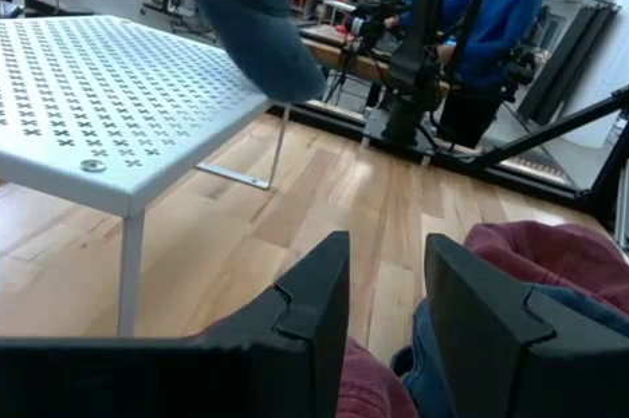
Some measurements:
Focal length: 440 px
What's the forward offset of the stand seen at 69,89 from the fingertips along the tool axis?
0.158 m
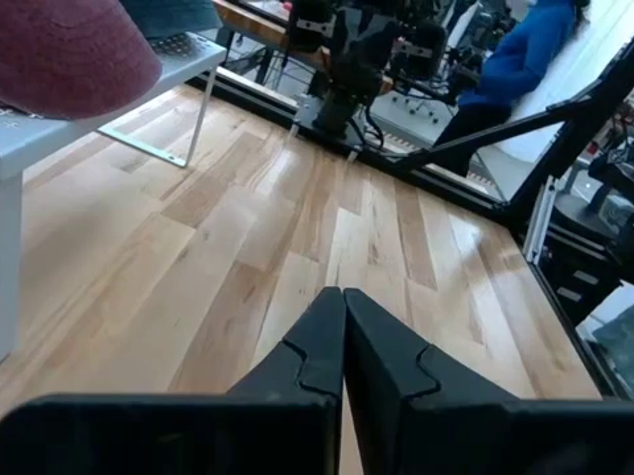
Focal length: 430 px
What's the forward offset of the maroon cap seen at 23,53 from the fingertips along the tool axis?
0.094 m
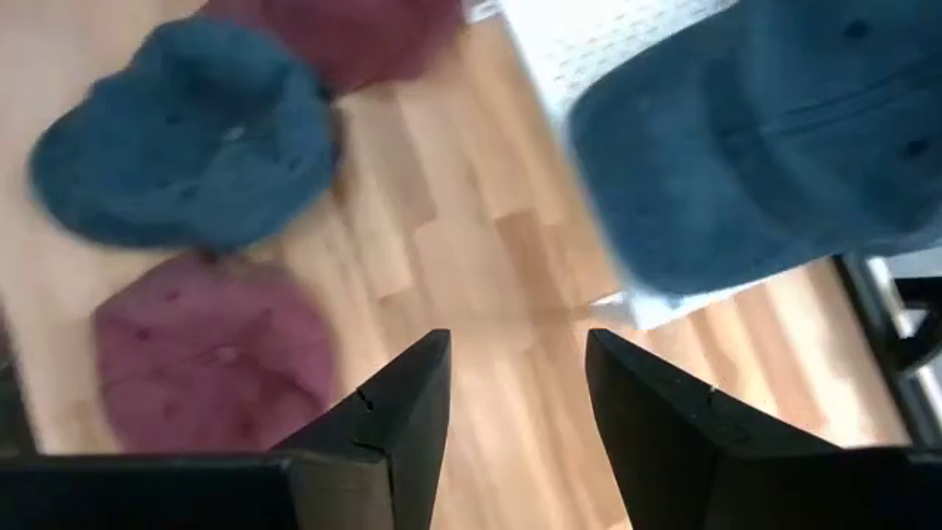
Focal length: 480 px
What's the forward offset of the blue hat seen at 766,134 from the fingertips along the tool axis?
0.160 m
